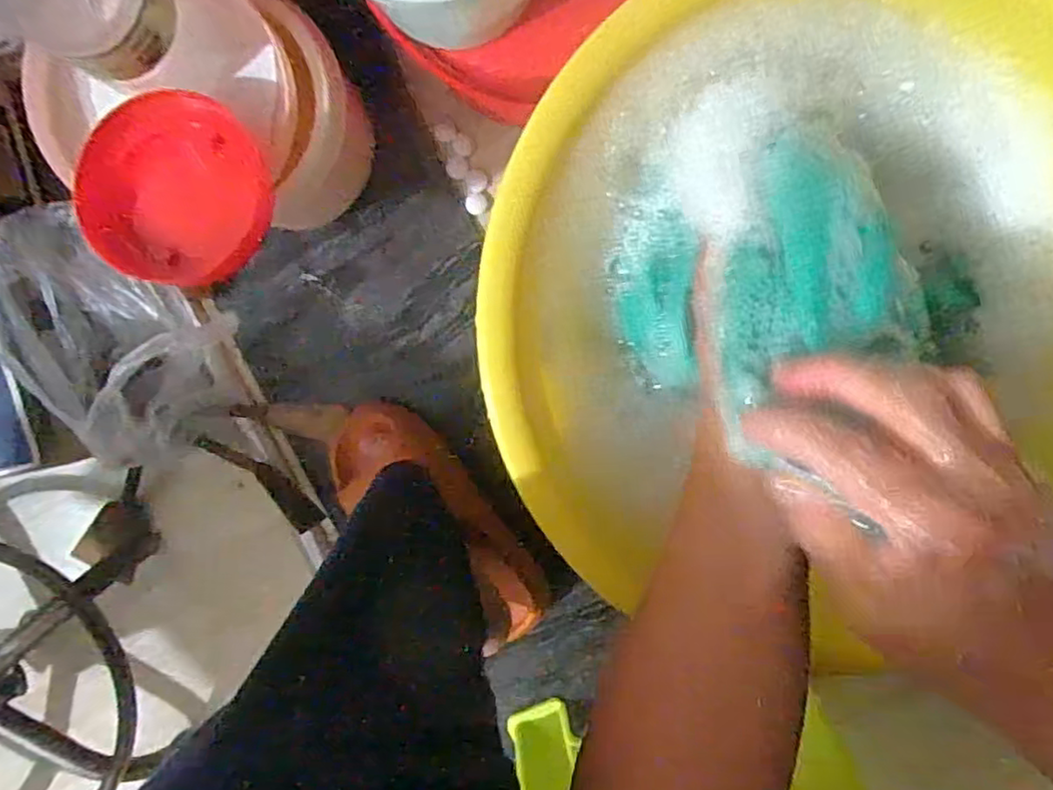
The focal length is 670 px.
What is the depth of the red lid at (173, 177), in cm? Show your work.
Opposite edges: (72, 189), (274, 189)
True size ≈ 12.7 cm
Size in the image = 274 - 72 = 202 px
Depth = focal length * true size / size in the image = 670 * 12.7 / 202 = 42.1 cm
